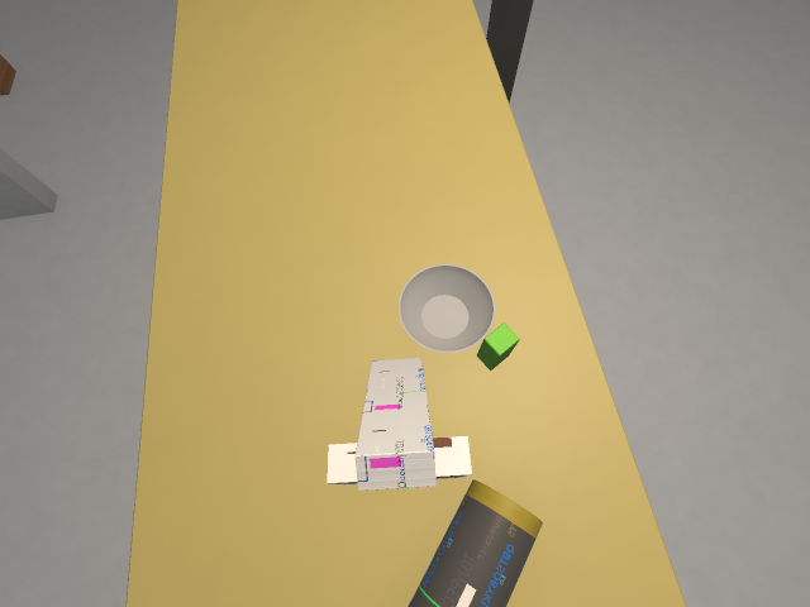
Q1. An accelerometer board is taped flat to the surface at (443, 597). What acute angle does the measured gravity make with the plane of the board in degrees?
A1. 61

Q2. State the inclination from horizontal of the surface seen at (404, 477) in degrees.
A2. 37

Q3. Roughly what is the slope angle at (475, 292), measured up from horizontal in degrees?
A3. 50

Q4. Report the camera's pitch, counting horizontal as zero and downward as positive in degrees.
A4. 66

